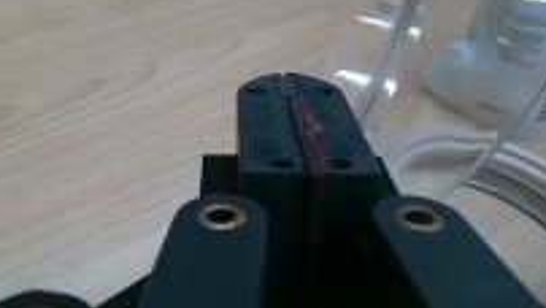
* **point (139, 41) distance from lens:** 325 mm.
* **depth reading for point (263, 179):** 81 mm.
* **point (22, 190) observed depth:** 234 mm.
* **which nearer point (539, 212) vs point (68, 247):** Point (539, 212).
* **point (517, 233) camera distance:** 291 mm.
